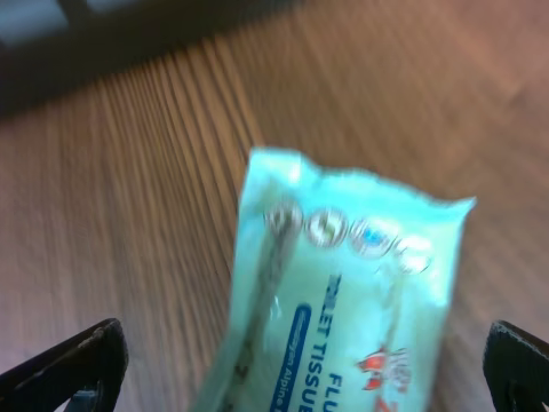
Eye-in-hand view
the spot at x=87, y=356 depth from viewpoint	8.3 centimeters
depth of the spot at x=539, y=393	7.0 centimeters
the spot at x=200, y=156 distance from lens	17.5 centimeters
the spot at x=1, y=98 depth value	18.4 centimeters
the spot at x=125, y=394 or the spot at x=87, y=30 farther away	the spot at x=87, y=30
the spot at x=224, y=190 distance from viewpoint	16.7 centimeters
